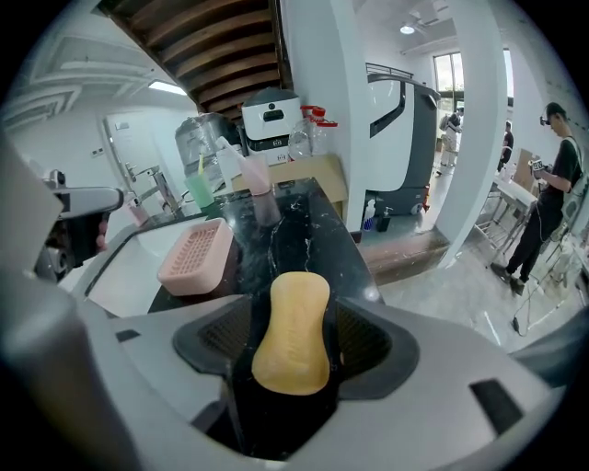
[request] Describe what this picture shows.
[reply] A wide-angle view from a gripper shows a yellow, sponge-like object above a dark counter beside a sink, with a pink basket, cups and a person standing in the room on the right.
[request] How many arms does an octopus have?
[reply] An octopus has eight arms.
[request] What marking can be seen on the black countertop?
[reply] Thin white marble-like veins
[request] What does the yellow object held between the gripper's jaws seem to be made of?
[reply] It seems to be made of a soft, sponge-like foam.
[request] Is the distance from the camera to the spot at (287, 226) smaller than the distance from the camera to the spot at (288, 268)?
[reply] No
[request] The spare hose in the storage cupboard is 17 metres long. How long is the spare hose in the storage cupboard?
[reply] The spare hose is 17 metres long.
